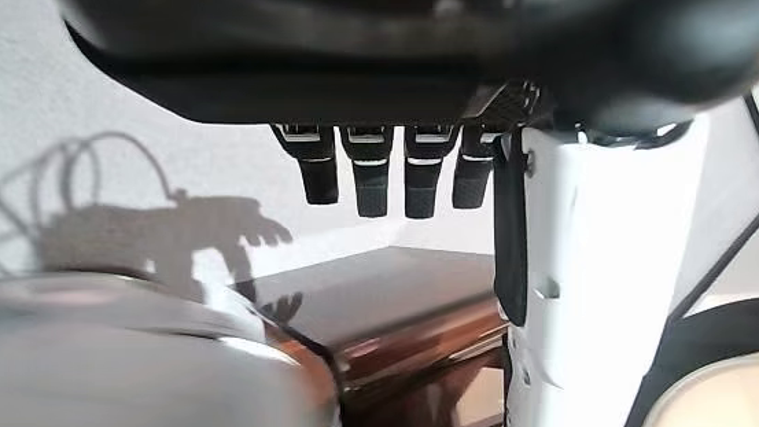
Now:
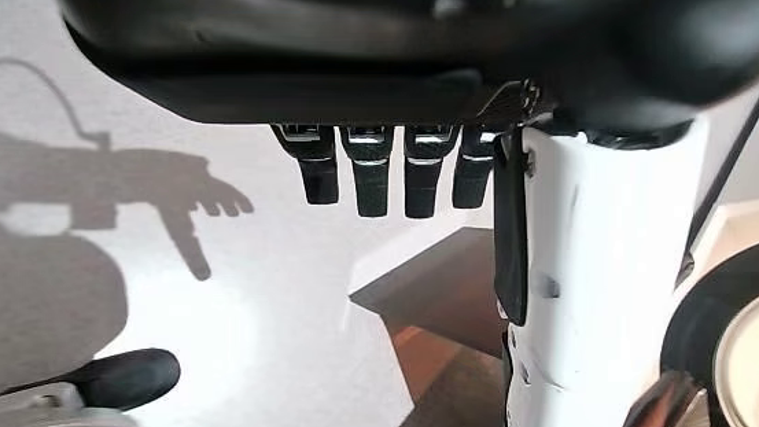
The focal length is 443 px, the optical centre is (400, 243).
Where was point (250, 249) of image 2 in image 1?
[115, 191]
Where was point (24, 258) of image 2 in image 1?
out of view
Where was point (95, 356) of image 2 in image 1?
out of view
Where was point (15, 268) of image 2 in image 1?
out of view
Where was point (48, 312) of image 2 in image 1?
out of view
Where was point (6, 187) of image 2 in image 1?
out of view
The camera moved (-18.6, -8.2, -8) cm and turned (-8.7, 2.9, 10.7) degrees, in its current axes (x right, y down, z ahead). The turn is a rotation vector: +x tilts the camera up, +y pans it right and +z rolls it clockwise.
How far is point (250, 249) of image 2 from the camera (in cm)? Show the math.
In image 1: (115, 191)
Lens distortion: small
With the camera's turn undone = (115, 191) rotated by (8.7, -2.9, -10.7) degrees = (64, 178)
Parallax in x = 64 - 250 = -186 px
Pixels from centre = 64 - 400 = -336 px
Depth = (focal length · move right - pixels from centre · move ahead) / parallax = (443 · (-18.6) - (-336) · (-8)) / (-186) = (-8239.8 - 2688) / (-186) = -10927.8 / (-186) = 58.8 cm
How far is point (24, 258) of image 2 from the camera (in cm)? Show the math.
In image 1: out of view, so can't triangulate
Depth ≈ 45.6 cm
